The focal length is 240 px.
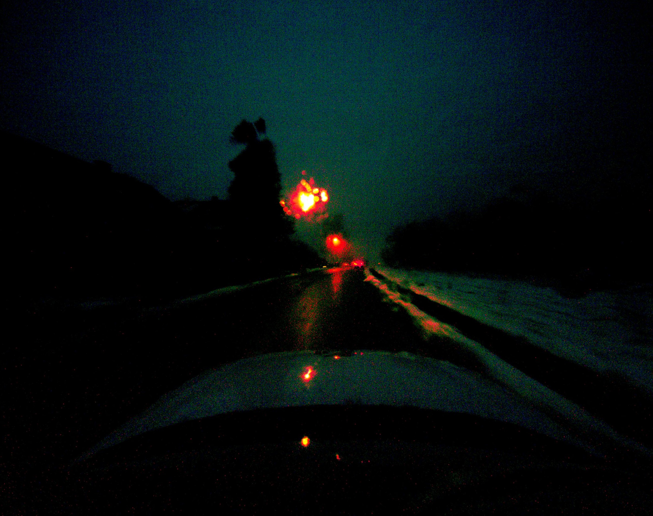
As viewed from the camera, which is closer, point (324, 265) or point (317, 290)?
point (317, 290)

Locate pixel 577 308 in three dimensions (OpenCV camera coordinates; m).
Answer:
(6.59, 1.37, 6.53)

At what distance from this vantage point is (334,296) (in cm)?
959

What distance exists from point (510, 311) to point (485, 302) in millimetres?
1077

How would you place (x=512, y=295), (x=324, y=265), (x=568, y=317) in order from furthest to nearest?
(x=324, y=265), (x=512, y=295), (x=568, y=317)

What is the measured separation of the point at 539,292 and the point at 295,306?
10239 millimetres

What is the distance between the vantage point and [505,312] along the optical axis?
211 inches

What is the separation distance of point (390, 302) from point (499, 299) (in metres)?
2.93

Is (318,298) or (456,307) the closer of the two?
(456,307)

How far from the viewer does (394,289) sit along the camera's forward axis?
32.6 ft

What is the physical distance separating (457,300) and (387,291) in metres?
2.87

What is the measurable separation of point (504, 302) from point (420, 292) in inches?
114

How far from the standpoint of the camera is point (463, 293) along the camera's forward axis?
27.7 feet

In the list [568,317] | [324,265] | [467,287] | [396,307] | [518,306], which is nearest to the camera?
[568,317]

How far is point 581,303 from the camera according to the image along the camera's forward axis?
7.57 m

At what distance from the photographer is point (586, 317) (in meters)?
5.13

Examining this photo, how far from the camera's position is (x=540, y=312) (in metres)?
5.22

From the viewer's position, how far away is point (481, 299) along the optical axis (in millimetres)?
6764

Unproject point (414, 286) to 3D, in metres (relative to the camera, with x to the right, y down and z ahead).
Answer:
(3.64, 1.28, 10.68)

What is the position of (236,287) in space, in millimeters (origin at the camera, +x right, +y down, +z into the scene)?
(-4759, 1531, 12343)

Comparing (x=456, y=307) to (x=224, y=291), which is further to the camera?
(x=224, y=291)

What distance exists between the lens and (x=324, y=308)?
7386 millimetres

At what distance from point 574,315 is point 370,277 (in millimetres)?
11359
